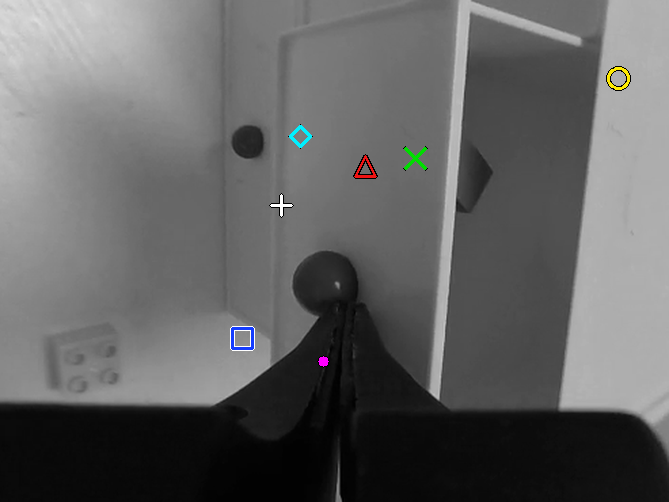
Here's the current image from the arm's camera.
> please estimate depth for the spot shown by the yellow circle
About 16.3 centimetres.
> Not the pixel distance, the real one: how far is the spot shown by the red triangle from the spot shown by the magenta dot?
It's about 7.1 centimetres.
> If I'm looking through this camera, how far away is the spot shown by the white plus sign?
Around 19.5 centimetres.
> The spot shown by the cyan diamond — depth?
I'd estimate 18.1 centimetres.
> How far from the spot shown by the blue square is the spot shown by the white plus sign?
Just about 19.9 centimetres.
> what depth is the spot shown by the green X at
13.6 centimetres.
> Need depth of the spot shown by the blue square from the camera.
I'd estimate 37.4 centimetres.
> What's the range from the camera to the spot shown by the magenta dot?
That's 9.9 centimetres.
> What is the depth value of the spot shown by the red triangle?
I'd estimate 15.4 centimetres.
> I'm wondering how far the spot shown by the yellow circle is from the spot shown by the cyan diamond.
I'd say 10.4 centimetres.
